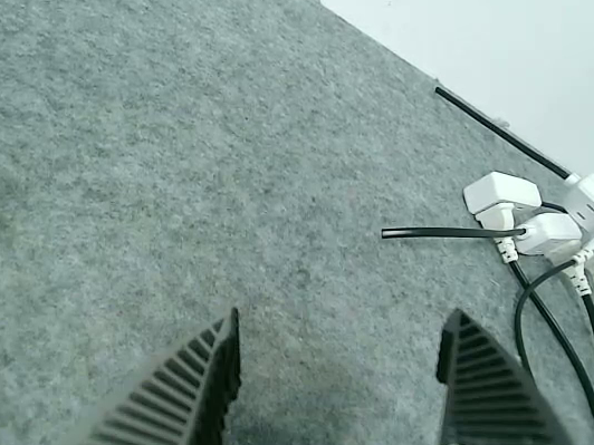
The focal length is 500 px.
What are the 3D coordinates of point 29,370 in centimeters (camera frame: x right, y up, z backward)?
(-8.8, -4.9, -16.4)

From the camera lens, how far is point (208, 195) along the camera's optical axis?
0.805 feet

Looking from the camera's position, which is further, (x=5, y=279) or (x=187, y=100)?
(x=187, y=100)

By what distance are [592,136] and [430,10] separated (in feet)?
0.644

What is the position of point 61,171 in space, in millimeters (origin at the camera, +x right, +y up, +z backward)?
(-99, 21, -211)

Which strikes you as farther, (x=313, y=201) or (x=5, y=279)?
(x=313, y=201)

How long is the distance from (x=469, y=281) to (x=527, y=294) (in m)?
0.043

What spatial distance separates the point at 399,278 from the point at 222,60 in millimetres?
168

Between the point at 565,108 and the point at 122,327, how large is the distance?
1.414 ft

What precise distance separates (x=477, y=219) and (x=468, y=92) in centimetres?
15.6

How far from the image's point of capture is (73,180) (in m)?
0.212

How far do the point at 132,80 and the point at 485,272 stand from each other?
243 millimetres

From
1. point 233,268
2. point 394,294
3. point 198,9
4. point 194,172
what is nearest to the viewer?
point 233,268

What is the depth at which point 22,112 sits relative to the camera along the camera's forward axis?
218 mm

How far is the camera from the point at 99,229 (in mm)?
206

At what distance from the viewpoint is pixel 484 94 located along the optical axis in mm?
459

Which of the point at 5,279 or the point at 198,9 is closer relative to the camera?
the point at 5,279

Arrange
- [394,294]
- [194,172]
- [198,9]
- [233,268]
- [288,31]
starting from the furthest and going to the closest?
[288,31] → [198,9] → [394,294] → [194,172] → [233,268]

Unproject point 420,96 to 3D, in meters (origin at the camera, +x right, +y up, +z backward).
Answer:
(0.103, 0.105, -0.424)

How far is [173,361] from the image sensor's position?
100mm

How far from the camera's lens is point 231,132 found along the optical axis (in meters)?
0.280

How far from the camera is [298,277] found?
0.808 ft

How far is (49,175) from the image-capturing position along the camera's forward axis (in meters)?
0.207
